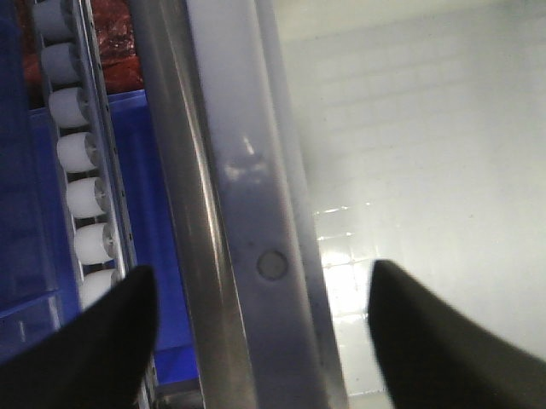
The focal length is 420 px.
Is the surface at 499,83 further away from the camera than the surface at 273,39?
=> Yes.
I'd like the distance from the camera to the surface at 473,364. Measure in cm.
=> 7.1 centimeters.
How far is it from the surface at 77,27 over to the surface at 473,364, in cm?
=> 35.5 centimeters.
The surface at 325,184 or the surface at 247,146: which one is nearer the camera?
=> The surface at 247,146.
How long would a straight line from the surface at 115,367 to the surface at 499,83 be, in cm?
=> 31.7 centimeters.
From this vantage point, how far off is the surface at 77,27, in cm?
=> 33.4 centimeters.
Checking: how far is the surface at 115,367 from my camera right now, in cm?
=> 6.9 centimeters.
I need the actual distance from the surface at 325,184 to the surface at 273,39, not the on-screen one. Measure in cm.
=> 19.1 centimeters.
